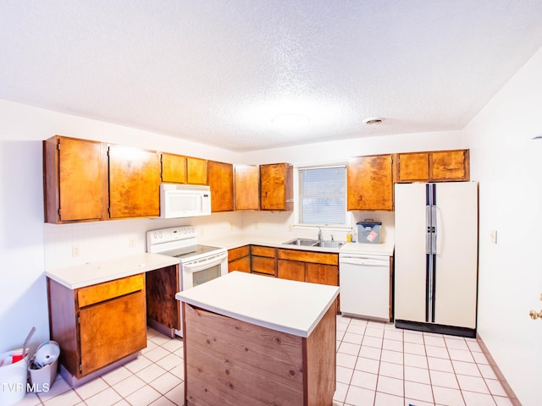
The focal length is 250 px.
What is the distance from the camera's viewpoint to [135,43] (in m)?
1.39

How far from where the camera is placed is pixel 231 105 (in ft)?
7.55

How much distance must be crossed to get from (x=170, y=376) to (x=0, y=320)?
1466 millimetres

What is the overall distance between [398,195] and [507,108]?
4.23 ft

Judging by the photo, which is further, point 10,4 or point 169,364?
point 169,364

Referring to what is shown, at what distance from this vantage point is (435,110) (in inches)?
97.0

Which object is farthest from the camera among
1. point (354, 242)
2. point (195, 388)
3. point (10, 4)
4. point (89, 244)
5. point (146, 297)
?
point (354, 242)

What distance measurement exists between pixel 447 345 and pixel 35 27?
403 cm

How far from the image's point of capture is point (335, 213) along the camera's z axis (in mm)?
3967

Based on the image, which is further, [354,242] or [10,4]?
[354,242]

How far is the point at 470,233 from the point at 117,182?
3.70 meters

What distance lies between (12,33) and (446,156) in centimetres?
383

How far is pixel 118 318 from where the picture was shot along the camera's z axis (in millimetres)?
2254

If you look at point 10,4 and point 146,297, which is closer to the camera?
point 10,4

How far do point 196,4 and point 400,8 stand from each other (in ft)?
3.05

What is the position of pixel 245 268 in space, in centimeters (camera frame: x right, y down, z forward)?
(-39, 100, 383)

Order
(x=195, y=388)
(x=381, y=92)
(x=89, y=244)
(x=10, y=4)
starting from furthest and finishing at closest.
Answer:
(x=89, y=244) > (x=381, y=92) > (x=195, y=388) > (x=10, y=4)

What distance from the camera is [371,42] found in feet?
4.63

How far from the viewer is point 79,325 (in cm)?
201

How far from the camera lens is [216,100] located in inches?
85.9

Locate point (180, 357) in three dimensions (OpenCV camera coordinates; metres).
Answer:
(-0.89, 1.52, 2.47)

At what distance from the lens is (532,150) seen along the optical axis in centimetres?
158

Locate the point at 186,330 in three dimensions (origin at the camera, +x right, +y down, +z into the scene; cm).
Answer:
(-59, 89, 175)
